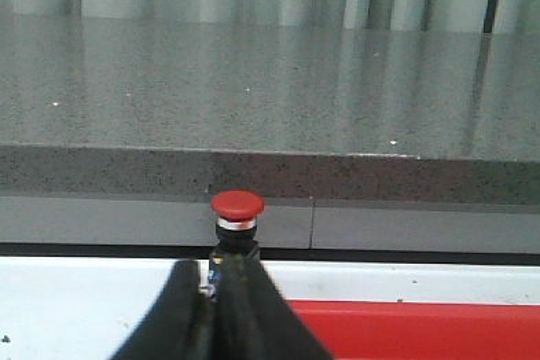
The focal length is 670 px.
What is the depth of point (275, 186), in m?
0.537
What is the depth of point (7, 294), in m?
0.493
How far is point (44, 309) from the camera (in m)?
0.478
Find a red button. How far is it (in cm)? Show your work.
Position in the image: (234, 205)
Edges: (212, 205), (264, 205)
Size in pixels = 264 − 212 = 52 px
Real size ≈ 3.7 cm
Depth = focal length × real size / size in pixels = 670 × 3.7 / 52 = 47.7 cm
